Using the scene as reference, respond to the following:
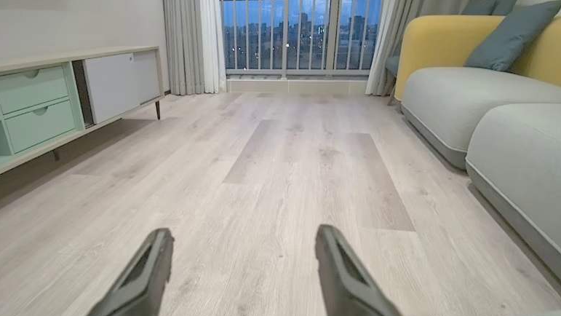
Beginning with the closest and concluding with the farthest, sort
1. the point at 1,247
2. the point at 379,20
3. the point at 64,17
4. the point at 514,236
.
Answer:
the point at 1,247 → the point at 514,236 → the point at 64,17 → the point at 379,20

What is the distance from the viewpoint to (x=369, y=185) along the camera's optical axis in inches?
63.62

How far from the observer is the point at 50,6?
75.62 inches

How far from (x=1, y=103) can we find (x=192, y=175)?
31.82 inches

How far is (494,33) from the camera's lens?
255.1cm

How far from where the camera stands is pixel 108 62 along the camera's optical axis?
6.307 feet

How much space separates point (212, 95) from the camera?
3.731 m

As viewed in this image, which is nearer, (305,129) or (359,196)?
(359,196)

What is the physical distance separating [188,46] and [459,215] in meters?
2.969

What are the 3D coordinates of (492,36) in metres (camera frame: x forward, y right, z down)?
(2.540, 1.365, -0.786)

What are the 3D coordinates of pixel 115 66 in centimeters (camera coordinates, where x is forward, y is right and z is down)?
(198.6, -92.9, -51.4)

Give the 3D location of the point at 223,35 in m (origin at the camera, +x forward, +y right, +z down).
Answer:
(3.661, -0.571, -1.220)

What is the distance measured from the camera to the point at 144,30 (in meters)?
3.053

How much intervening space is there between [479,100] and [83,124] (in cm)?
182.1

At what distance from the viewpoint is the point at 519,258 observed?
43.66 inches

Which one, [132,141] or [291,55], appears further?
[291,55]

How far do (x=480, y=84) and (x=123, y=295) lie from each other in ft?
6.757

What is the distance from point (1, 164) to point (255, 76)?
3.068m

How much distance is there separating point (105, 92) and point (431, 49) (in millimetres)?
2203

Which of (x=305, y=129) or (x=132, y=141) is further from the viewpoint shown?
(x=305, y=129)

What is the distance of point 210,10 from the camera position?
3455mm

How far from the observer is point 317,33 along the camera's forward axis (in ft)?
12.924

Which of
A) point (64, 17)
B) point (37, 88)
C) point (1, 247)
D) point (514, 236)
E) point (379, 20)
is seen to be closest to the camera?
point (1, 247)
